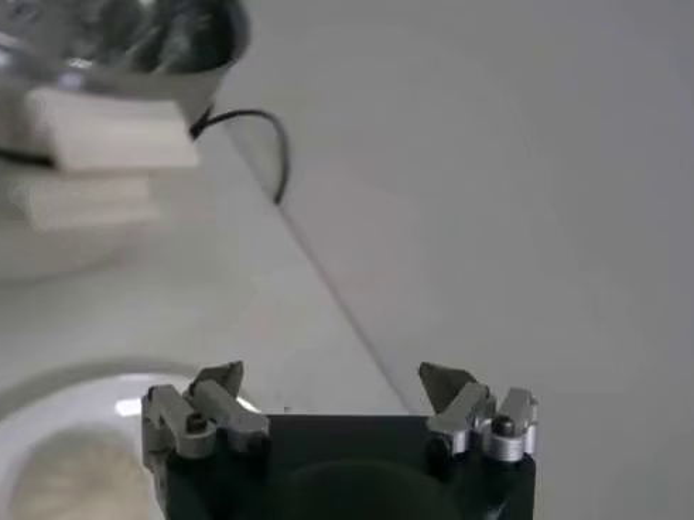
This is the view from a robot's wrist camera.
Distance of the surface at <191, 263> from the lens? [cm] It's roughly 43.7 cm from the lens.
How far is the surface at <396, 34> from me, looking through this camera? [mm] Roughly 495 mm.
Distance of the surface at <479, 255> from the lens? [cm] It's 48.9 cm away.
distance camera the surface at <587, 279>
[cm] About 42.8 cm.
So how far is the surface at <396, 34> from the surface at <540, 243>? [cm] My estimate is 25.9 cm.
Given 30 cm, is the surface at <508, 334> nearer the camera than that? Nope.
